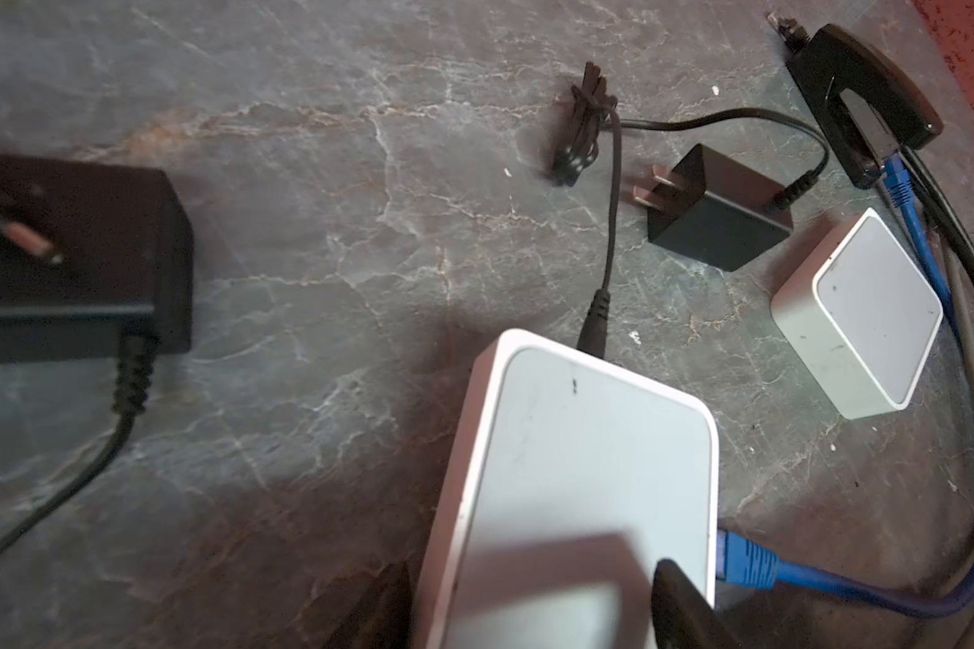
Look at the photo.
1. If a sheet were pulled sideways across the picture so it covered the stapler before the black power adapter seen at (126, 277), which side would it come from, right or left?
Right.
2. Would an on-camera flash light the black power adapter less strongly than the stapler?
No.
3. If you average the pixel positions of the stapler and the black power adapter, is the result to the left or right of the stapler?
Left.
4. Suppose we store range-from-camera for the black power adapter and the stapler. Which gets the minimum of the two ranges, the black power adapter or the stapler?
The black power adapter.
